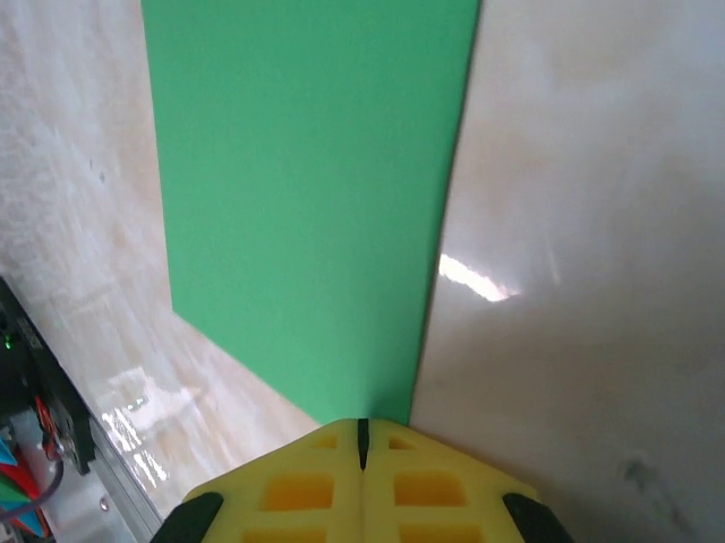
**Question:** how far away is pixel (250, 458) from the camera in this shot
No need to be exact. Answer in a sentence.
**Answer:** Pixel (250, 458) is at a depth of 14 cm.

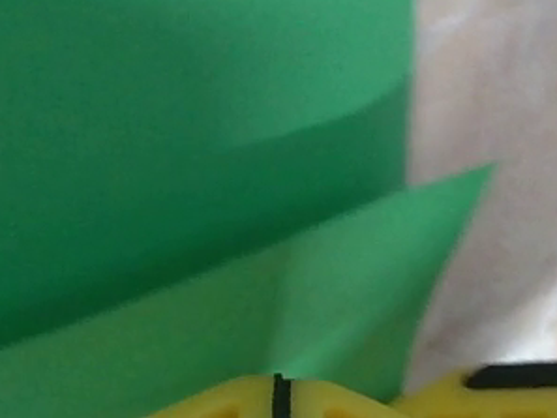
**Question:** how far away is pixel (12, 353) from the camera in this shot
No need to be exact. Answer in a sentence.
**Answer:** Pixel (12, 353) is at a depth of 8 cm.

